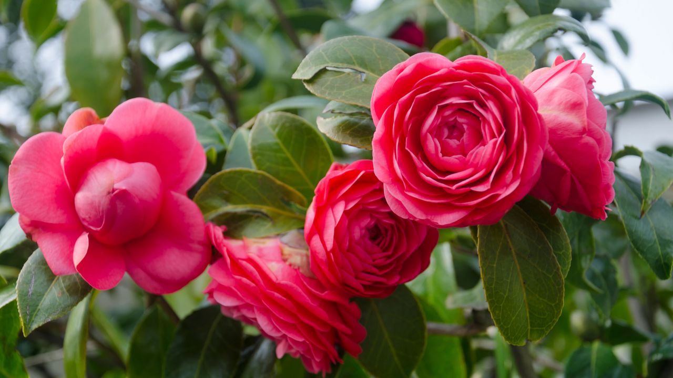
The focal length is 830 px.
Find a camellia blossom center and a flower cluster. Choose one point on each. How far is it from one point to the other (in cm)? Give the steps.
Camellia blossom center: at (119, 200), depth ≈ 34.7 cm
Flower cluster: at (353, 208), depth ≈ 35.4 cm
Offset in the image plane ≈ 9.7 cm
Depth offset = 35.4 − 34.7 = 0.7 cm
Straight-line distance = √(offset in the image plane² + depth offset²) = √(9.7² + 0.7²) = 9.7 cm
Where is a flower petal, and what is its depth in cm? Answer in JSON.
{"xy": [160, 141], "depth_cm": 37.3}
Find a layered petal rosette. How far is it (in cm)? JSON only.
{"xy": [115, 196], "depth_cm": 34.6}
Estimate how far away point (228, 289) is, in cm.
36.6
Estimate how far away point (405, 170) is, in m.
0.320
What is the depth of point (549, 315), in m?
0.350
